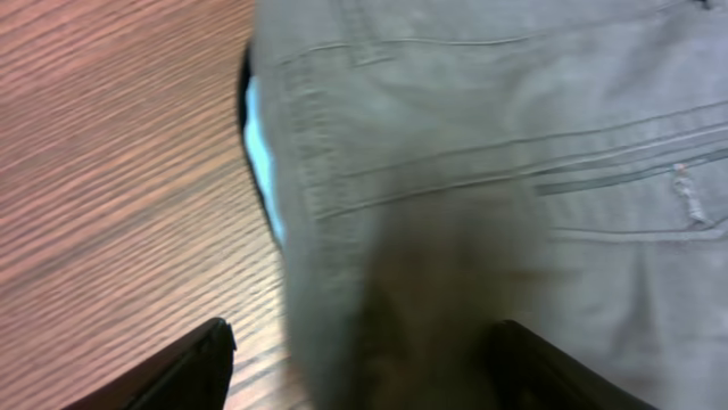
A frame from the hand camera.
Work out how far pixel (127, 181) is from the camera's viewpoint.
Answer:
Approximately 18.2 centimeters.
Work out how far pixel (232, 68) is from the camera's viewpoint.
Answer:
Approximately 19.4 centimeters.
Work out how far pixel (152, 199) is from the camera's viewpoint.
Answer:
Approximately 18.0 centimeters.
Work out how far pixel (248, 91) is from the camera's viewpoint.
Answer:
Approximately 19.0 centimeters.
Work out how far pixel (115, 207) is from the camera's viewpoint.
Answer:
Approximately 17.9 centimeters.
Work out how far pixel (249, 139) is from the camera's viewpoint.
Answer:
Approximately 18.5 centimeters.
